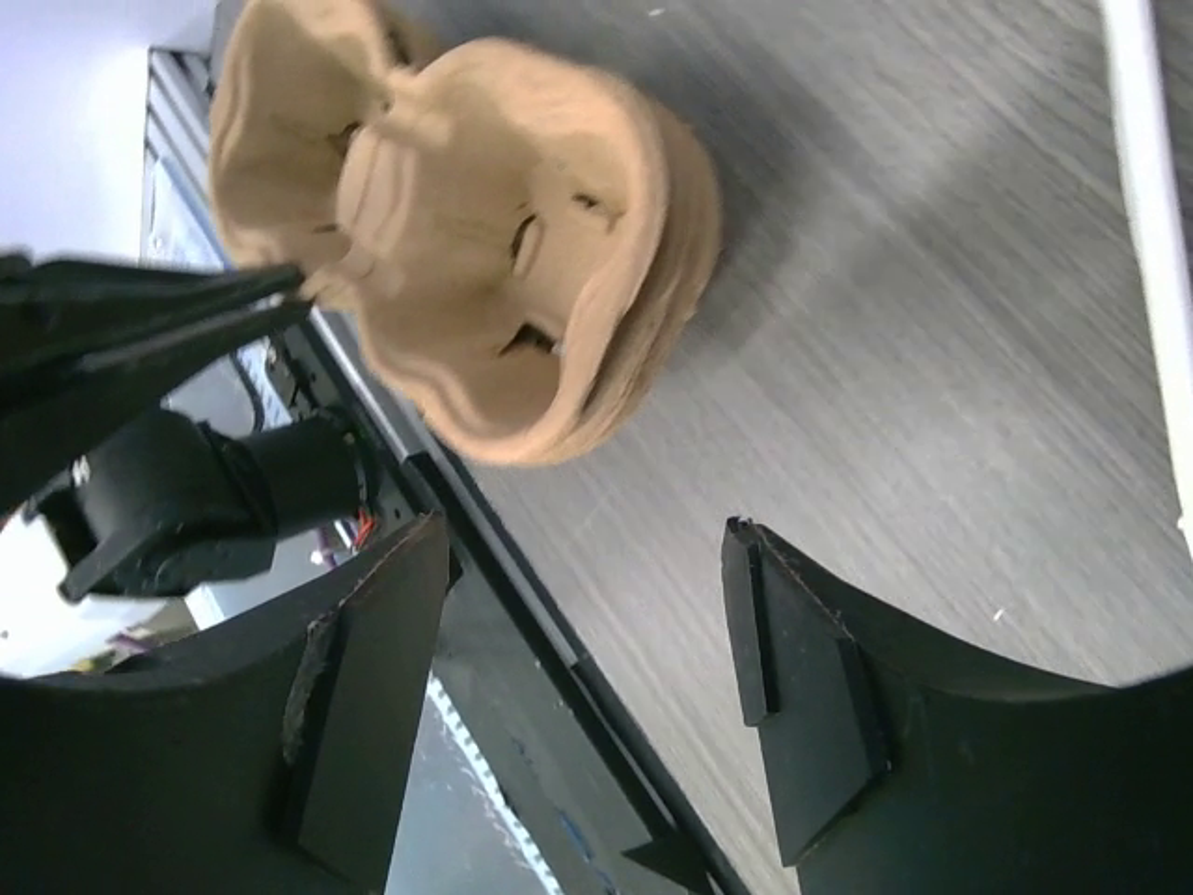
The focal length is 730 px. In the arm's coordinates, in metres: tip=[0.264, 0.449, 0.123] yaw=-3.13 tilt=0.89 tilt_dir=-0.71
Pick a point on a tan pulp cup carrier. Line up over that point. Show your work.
Tan pulp cup carrier: pixel (507, 213)
Going straight down, the gripper lands at: (825, 425)
Offset right in the image ≈ -0.097 m
Offset up in the image ≈ 0.059 m
Image right, in the arm's axes = (cos(yaw), sin(yaw)) = (cos(-3.13), sin(-3.13)) = (-1.000, -0.012)
Image up, in the arm's axes = (-sin(yaw), cos(yaw)) = (0.012, -1.000)
Move = offset right × image right + offset up × image up = -0.097 × (-1.000, -0.012) + 0.059 × (0.012, -1.000) = (0.098, -0.058) m
New position = tip + move = (0.264, 0.449) + (0.098, -0.058) = (0.362, 0.391) m
Distance to move = √(0.098² + (-0.058)²) = 0.114 m
Lined up before moving (within 0.02 m)? 0.114 ≥ 0.02, so no
